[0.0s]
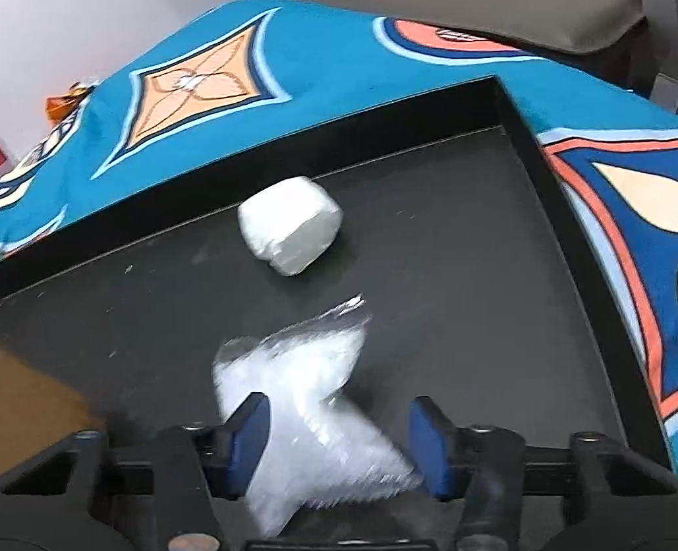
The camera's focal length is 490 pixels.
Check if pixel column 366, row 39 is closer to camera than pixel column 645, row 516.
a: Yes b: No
b

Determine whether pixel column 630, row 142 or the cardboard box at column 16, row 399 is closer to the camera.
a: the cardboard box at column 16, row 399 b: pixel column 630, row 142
a

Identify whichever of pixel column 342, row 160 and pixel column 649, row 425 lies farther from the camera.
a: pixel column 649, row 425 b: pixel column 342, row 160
b

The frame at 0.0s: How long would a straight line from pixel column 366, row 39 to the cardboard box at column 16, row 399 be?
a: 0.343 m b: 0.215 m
a

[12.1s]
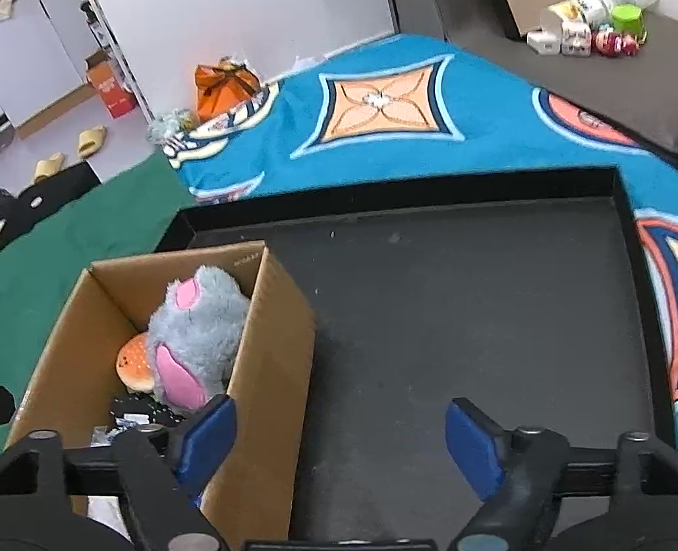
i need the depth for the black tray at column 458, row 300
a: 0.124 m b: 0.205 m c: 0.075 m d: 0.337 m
d

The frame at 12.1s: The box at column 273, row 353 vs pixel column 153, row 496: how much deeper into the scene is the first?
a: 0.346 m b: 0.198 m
b

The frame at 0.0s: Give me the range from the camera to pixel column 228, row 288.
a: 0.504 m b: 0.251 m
b

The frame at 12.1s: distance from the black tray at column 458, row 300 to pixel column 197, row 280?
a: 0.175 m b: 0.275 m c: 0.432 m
a

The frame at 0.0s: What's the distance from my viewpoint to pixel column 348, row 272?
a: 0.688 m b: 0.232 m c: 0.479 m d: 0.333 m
b

